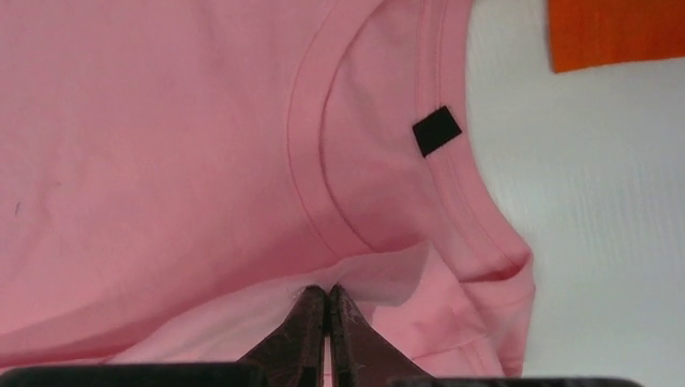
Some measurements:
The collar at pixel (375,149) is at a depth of 23.7 cm.
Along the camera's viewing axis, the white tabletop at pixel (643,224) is 24.1 cm out.
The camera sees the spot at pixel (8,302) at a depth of 26.1 cm.
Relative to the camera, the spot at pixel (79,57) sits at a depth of 23.0 cm.
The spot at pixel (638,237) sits 24.2 cm from the camera.
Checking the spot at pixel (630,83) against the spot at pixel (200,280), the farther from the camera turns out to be the spot at pixel (200,280).
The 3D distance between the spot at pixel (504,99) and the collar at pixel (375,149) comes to 6.5 cm.
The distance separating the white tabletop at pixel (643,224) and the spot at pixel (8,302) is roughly 35.4 cm.
